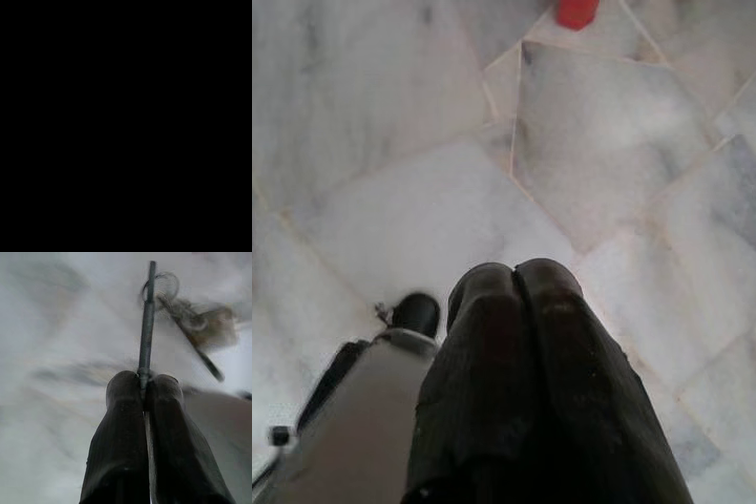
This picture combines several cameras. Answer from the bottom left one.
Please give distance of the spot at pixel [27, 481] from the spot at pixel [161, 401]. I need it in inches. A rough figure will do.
36
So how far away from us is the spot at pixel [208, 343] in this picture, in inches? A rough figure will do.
25
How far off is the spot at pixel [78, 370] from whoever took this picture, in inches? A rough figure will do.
26
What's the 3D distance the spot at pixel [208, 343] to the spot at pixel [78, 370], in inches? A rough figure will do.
16
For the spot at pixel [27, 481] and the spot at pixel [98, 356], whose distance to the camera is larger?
spot at pixel [27, 481]
